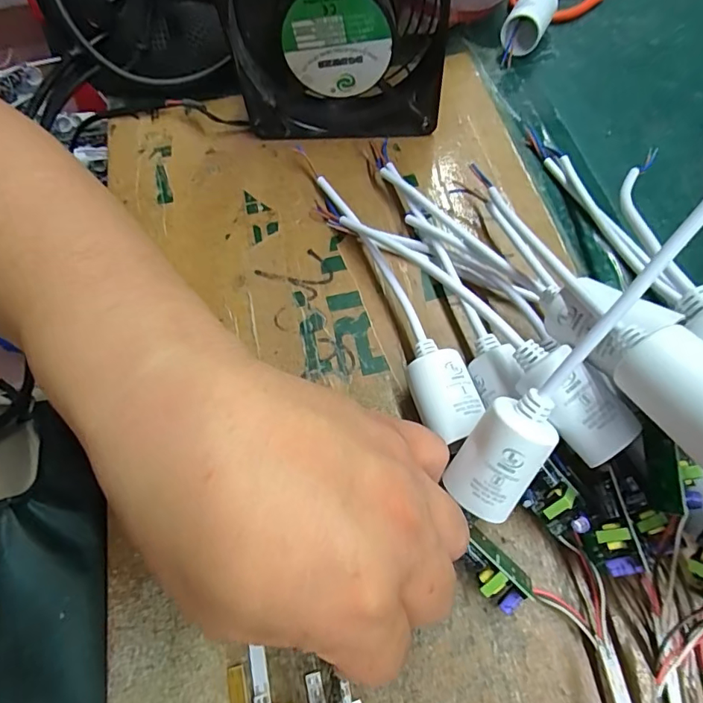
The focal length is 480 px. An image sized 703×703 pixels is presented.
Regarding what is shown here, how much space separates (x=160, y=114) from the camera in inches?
13.33

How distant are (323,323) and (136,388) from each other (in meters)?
0.135

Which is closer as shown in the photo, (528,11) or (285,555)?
(285,555)

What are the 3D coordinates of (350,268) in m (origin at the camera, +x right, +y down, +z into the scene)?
(-0.001, -0.048, 0.275)

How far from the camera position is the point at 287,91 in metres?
0.296

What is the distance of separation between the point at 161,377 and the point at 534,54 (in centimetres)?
36.0

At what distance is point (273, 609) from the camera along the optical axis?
12.0 centimetres

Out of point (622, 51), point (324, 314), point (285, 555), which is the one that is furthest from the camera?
point (622, 51)

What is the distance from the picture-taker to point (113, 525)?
220 mm

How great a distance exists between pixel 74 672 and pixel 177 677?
3.9 cm

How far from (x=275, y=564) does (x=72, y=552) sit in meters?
0.137

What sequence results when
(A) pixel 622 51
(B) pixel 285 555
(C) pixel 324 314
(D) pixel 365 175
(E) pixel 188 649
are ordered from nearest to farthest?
(B) pixel 285 555, (E) pixel 188 649, (C) pixel 324 314, (D) pixel 365 175, (A) pixel 622 51

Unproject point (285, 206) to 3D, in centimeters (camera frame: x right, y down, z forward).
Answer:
(-4.1, -8.9, 29.7)

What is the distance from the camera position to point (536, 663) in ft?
0.605

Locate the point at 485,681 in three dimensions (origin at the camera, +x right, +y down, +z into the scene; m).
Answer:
(0.053, 0.131, 0.184)

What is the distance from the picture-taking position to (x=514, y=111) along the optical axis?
325mm

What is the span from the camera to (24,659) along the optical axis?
17.6 cm

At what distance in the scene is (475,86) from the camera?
337 mm

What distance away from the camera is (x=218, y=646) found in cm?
19.7

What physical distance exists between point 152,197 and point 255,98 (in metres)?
0.089

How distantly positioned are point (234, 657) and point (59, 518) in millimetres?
97

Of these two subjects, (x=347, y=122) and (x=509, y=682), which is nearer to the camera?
(x=509, y=682)
